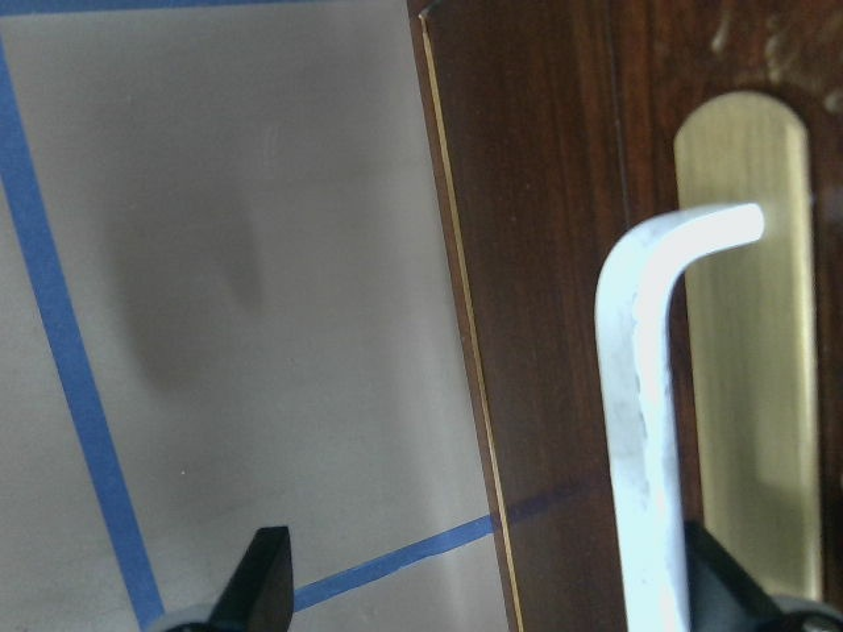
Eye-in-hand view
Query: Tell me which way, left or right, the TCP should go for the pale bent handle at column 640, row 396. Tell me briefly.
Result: The pale bent handle at column 640, row 396 is positioned to the gripper's right.
